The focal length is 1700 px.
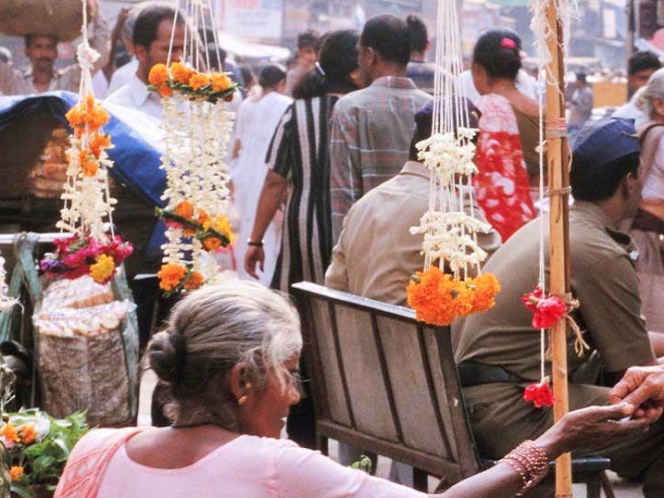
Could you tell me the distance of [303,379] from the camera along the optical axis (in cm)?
727

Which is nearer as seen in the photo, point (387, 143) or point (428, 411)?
point (428, 411)

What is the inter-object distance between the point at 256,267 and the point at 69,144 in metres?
1.99

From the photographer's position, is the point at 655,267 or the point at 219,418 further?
the point at 655,267

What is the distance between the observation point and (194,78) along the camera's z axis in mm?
6421

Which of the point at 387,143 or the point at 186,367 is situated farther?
the point at 387,143

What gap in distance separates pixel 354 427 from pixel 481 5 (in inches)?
2383

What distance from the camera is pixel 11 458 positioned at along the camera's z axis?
5.60m

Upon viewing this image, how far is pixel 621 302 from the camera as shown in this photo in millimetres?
5515

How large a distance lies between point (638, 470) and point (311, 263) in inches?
106

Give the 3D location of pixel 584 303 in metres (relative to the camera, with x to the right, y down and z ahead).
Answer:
(0.82, 0.17, 5.50)

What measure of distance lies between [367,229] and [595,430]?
10.8 ft

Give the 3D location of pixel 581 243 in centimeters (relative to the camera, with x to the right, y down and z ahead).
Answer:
(81, -2, 550)

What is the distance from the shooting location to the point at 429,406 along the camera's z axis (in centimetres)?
551

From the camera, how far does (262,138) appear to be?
1152cm

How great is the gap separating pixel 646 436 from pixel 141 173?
2930mm

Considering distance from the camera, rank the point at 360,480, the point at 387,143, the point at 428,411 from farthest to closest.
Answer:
the point at 387,143 > the point at 428,411 > the point at 360,480

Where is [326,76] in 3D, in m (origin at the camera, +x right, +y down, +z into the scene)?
(-0.02, -0.87, 8.76)

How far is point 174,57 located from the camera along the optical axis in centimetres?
997

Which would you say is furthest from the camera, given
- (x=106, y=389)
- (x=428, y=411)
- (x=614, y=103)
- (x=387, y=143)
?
(x=614, y=103)

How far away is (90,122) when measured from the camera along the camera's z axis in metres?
6.06

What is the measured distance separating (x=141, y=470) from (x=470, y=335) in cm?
269

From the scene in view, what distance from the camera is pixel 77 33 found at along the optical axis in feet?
31.2
